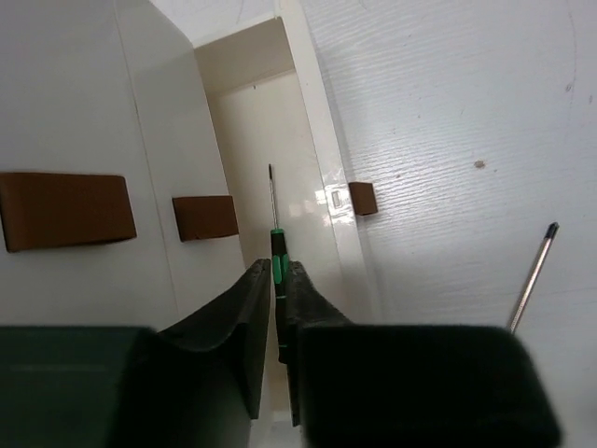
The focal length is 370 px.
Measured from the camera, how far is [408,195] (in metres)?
0.268

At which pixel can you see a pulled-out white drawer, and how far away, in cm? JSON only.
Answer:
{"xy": [322, 159], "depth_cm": 21.1}

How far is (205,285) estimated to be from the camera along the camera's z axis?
171 mm

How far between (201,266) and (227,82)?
0.580 ft

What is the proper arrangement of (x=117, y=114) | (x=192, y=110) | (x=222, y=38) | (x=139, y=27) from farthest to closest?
(x=222, y=38), (x=192, y=110), (x=139, y=27), (x=117, y=114)

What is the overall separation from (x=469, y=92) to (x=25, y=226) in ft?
0.894

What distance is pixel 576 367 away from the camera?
23.9 cm

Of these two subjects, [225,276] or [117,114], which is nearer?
[117,114]

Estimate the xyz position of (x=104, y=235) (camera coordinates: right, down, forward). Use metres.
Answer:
(-0.057, 0.002, 0.111)

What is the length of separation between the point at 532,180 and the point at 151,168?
24.2 centimetres

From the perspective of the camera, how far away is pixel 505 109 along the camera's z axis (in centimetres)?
25.2

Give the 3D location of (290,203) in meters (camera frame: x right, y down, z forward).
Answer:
(-0.001, -0.019, 0.291)

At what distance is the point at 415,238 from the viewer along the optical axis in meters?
0.267

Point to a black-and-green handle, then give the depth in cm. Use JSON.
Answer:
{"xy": [277, 245], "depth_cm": 28.9}

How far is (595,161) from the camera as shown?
23.8cm

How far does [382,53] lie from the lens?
27.4cm

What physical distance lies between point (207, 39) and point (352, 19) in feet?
0.390

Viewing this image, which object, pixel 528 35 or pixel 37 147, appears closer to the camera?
pixel 37 147

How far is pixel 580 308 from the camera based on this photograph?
9.42 inches
